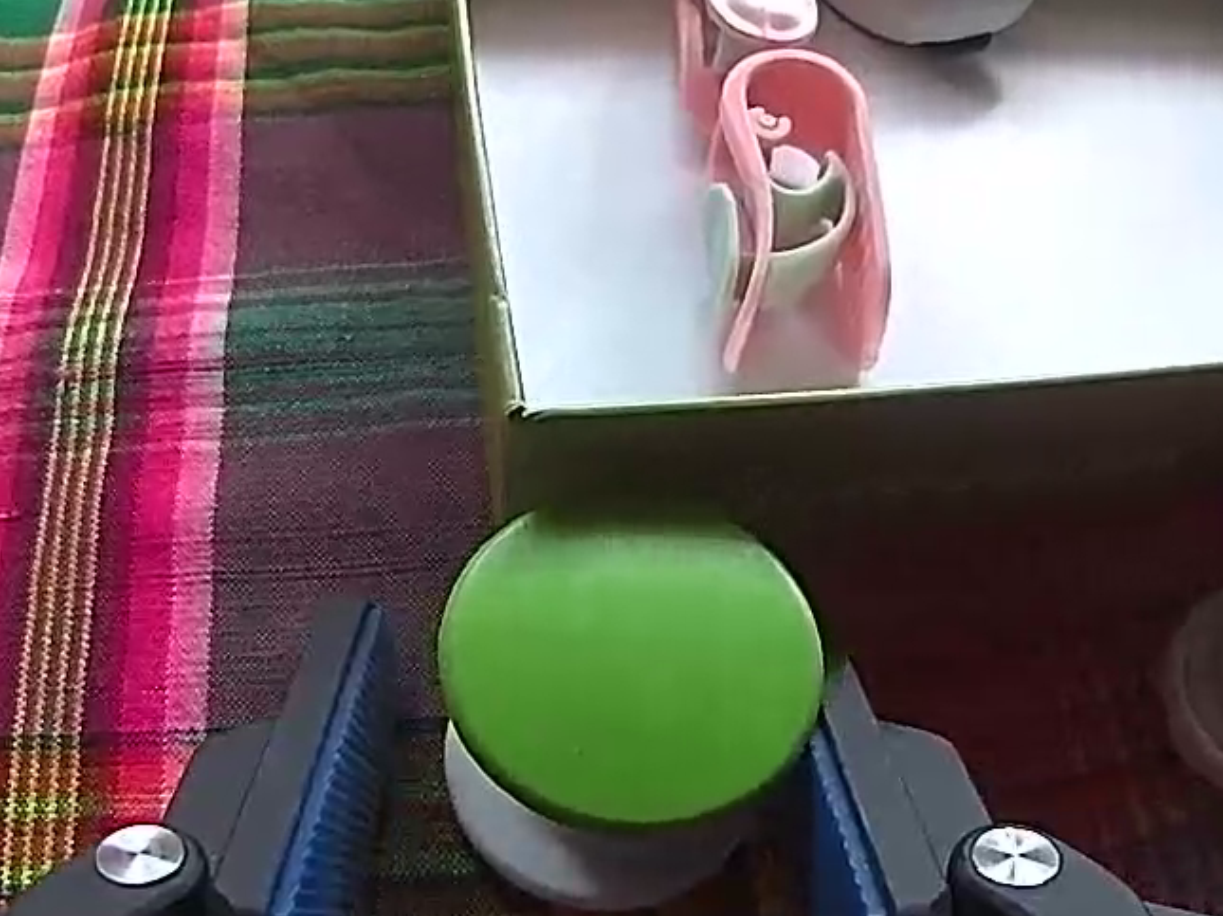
> In a depth map from this camera where larger values mean farther, would the green cap seen at (630,670) have a larger value than the pink clip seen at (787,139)?
No.
> After the wrist spins the camera 180 degrees about its viewing axis, where does the box seen at (1157,258) appear, right or left?
Left.
> Going by the picture, should the box seen at (1157,258) be shifted right or left to make it less off-centre?
Left.
> If a lamp at the camera lit two equally pale objects, which would get more light, the green cap seen at (630,670) or the pink clip?
The green cap.
